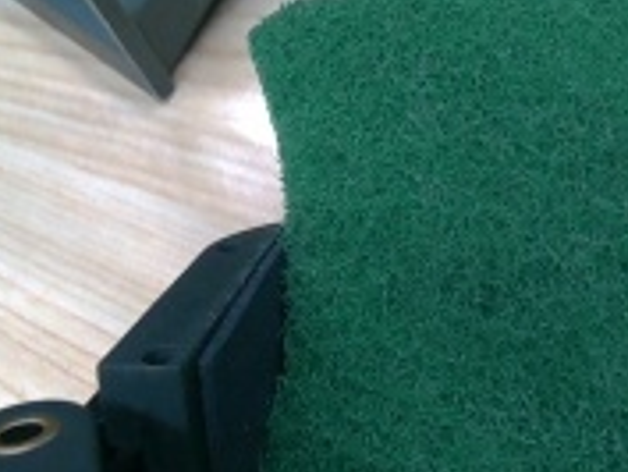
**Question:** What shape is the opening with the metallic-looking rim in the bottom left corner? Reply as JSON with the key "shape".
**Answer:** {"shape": "round"}

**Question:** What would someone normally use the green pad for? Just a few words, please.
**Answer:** Scrubbing dishes and surfaces

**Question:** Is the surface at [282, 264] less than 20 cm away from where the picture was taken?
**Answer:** Yep.

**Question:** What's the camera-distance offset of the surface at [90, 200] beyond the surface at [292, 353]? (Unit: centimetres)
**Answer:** 6.9 cm.

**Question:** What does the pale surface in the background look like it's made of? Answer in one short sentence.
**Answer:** It looks like light wood or a wood-grain laminate.

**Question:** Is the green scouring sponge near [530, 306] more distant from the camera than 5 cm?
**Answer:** Yep.

